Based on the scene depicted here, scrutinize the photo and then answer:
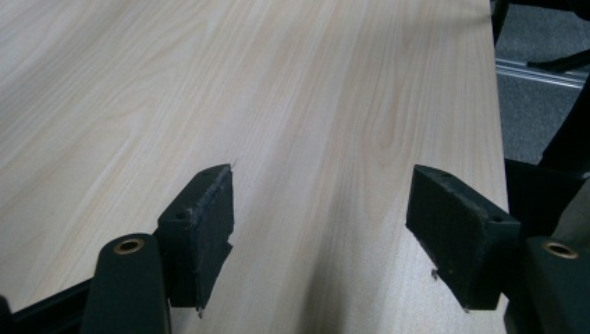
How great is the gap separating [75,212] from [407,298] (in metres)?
0.180

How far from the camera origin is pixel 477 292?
0.073m

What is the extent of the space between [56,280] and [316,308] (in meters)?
0.128

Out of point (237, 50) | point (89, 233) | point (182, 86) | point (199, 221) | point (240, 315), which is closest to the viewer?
point (199, 221)

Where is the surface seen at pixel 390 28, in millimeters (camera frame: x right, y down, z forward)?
(80, -117, 253)

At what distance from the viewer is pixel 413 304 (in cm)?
14.0

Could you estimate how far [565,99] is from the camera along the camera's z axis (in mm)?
1129

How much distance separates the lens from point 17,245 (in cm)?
15.6

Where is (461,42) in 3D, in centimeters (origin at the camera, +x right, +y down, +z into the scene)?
(13.4, -10.1, 24.2)

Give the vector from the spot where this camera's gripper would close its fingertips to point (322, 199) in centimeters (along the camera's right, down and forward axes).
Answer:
(0.5, 1.1, 5.6)

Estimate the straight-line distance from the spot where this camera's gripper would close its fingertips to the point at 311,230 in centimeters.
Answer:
5.3

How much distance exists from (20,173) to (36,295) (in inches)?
3.15

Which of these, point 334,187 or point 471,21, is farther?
point 471,21

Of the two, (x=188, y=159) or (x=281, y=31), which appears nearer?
(x=188, y=159)

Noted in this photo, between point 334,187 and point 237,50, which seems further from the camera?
point 237,50

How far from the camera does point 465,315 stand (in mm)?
137

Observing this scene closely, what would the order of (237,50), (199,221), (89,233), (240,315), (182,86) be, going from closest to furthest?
(199,221) → (240,315) → (89,233) → (182,86) → (237,50)

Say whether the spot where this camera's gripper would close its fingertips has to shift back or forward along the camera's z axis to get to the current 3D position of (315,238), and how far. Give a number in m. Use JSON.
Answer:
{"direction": "forward", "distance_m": 0.044}

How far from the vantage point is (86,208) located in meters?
0.167

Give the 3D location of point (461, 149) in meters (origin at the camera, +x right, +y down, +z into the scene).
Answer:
(0.103, -0.011, 0.186)

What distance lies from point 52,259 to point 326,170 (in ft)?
0.497

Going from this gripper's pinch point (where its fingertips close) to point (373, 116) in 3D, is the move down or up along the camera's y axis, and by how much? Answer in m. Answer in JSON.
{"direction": "up", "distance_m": 0.042}

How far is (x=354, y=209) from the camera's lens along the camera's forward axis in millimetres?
166

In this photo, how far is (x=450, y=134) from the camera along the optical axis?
7.60 inches

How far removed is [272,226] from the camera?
0.161 metres

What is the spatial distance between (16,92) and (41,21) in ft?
0.290

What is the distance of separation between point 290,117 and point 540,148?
1165mm
